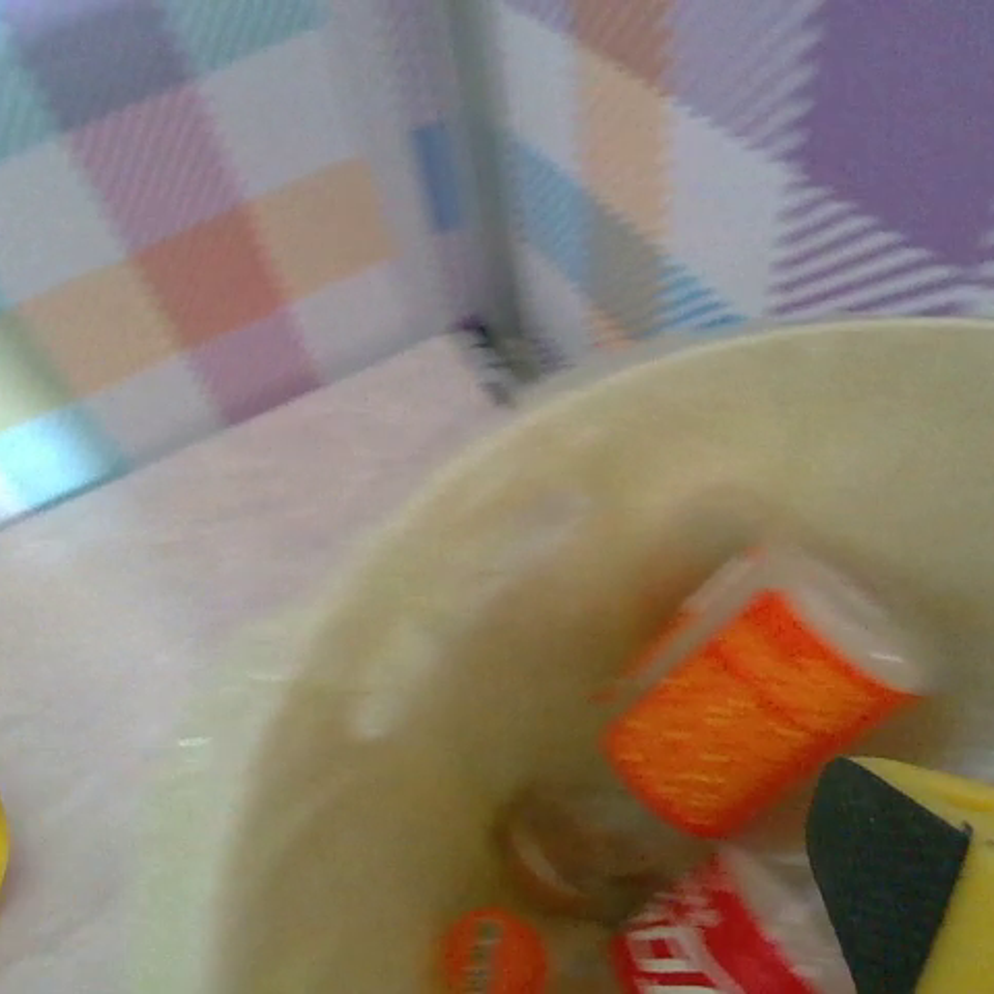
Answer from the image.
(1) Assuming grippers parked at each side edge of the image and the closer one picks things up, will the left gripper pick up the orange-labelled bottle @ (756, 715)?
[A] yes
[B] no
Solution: [B]
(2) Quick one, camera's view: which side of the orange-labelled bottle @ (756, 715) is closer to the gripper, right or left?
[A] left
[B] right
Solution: [A]
